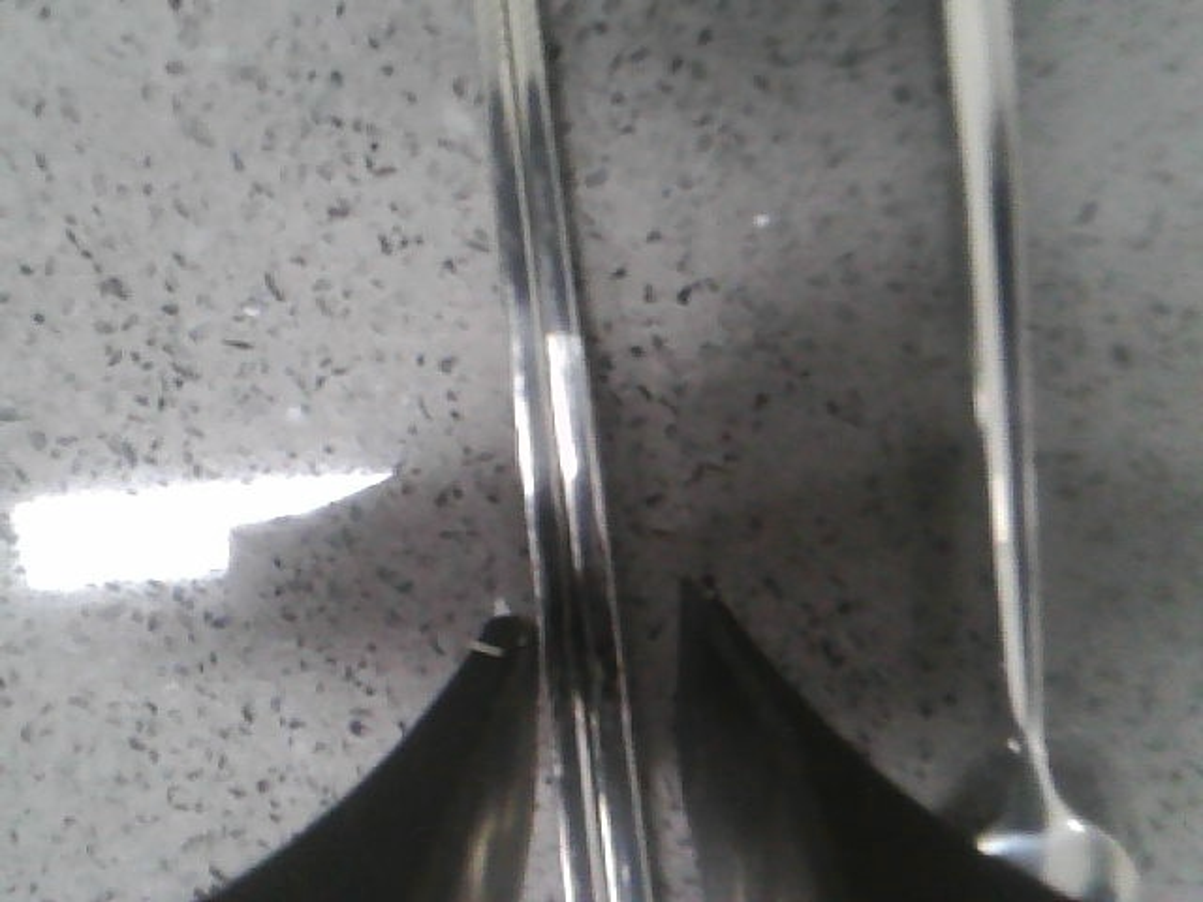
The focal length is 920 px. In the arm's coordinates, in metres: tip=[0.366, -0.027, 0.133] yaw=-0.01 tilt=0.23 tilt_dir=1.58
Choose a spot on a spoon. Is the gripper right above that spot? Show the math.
Spoon: pixel (1038, 835)
Where the gripper would land: (618, 632)
Gap right in the image ≈ 0.062 m
Gap up in the image ≈ -0.032 m
Image right, in the arm's axes = (cos(yaw), sin(yaw)) = (cos(-0.01), sin(-0.01)) = (1.000, -0.010)
Image up, in the arm's axes = (-sin(yaw), cos(yaw)) = (0.010, 1.000)
Move = gap right × image right + gap up × image up = 0.062 × (1.000, -0.010) + (-0.032) × (0.010, 1.000) = (0.062, -0.033) m
Target = tip + move = (0.366, -0.027) + (0.062, -0.033) = (0.428, -0.060) m
Length of the move = √(0.062² + (-0.033)²) = 0.070 m
Lined up (within 0.02 m)? 0.070 ≥ 0.02, so no
